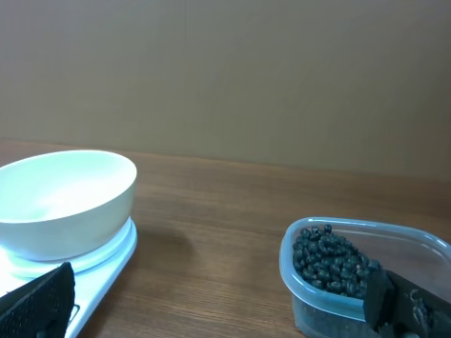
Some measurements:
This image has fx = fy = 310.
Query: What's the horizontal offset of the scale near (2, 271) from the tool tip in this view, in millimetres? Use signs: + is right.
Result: -231
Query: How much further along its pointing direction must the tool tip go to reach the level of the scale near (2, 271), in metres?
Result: 0.171
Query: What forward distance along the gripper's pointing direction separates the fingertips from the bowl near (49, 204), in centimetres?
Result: 26.4
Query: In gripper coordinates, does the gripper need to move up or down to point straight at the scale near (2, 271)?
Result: down
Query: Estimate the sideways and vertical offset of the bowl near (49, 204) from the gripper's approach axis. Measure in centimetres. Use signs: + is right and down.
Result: (-22.5, 13.0)
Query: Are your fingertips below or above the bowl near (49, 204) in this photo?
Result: below
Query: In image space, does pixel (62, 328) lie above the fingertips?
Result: no
